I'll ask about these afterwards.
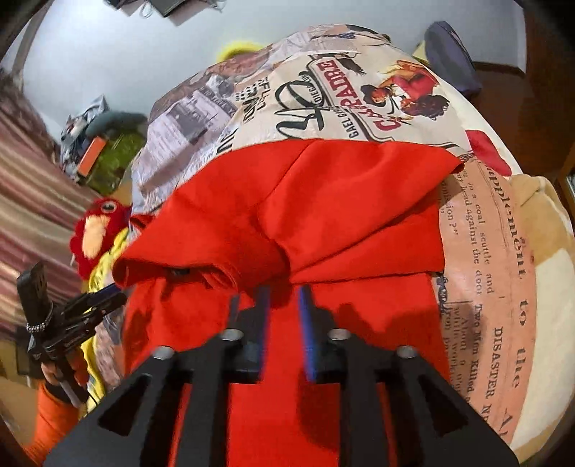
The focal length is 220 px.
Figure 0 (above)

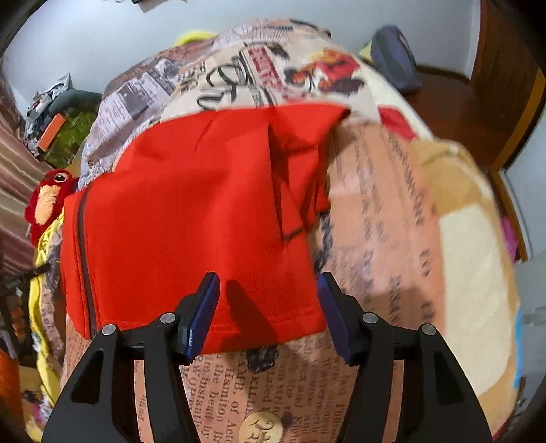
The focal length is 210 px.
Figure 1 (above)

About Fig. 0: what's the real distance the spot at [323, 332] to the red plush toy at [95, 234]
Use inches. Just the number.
28.6

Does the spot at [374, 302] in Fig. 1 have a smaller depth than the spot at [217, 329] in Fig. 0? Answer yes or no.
yes

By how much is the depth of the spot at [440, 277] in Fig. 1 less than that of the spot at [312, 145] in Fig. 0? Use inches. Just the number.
3.4

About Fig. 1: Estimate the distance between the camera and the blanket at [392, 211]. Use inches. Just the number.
6.3

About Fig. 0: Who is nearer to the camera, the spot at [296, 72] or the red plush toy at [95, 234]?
spot at [296, 72]

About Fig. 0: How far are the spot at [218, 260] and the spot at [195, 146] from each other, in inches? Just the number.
16.0

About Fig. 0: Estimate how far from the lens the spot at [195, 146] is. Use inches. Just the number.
17.9

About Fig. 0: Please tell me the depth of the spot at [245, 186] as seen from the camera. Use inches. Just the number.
8.8

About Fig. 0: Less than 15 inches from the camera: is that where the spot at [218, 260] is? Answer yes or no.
yes

